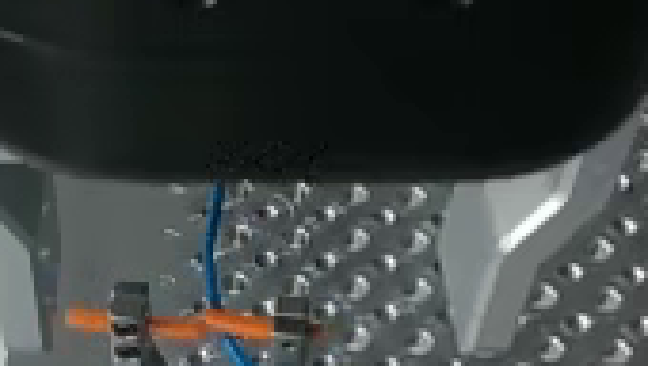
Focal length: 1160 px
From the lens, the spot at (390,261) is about 39 cm away.
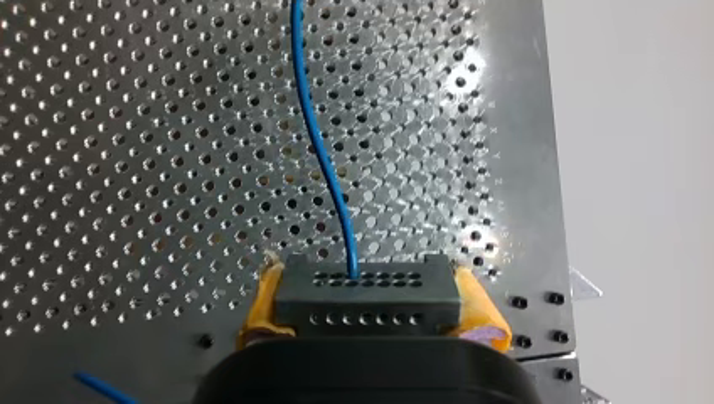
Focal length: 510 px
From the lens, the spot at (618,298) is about 42 cm away.
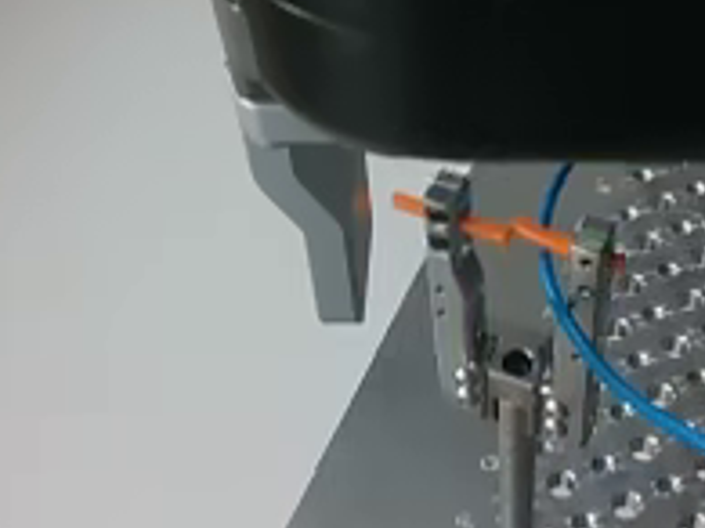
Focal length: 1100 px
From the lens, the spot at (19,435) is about 37 cm away.
